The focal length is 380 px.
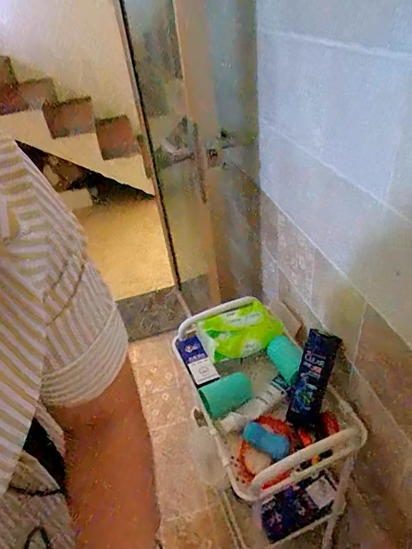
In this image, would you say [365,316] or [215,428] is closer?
[365,316]

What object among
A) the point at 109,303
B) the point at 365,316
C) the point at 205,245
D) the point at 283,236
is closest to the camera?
the point at 109,303

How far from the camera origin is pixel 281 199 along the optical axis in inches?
30.35

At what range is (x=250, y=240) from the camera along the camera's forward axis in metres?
0.955

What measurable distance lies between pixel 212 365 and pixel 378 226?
0.453m

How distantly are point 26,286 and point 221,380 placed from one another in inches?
23.45

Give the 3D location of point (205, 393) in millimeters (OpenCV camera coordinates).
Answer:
(-1, 233, 734)

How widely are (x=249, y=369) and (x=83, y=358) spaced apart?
0.519 metres

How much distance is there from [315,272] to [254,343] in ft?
0.627

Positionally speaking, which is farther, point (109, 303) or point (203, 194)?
point (203, 194)

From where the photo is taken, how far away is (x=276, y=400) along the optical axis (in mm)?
721

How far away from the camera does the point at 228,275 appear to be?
41.91 inches

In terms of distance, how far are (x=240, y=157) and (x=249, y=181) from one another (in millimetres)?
58

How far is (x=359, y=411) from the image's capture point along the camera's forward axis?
646 millimetres

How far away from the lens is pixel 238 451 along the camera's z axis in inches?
25.95

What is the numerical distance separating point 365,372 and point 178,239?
0.681 m

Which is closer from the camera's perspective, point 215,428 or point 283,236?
point 215,428

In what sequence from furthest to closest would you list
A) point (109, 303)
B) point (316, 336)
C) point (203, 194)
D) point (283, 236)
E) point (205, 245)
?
point (205, 245)
point (203, 194)
point (283, 236)
point (316, 336)
point (109, 303)

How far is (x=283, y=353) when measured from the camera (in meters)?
0.760

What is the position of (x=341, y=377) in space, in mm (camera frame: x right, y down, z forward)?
(239, 181, 661)

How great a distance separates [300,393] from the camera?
0.709m

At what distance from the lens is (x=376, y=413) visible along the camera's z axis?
0.622 metres

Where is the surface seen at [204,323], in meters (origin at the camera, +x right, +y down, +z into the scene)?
(-0.003, 0.103, 0.791)
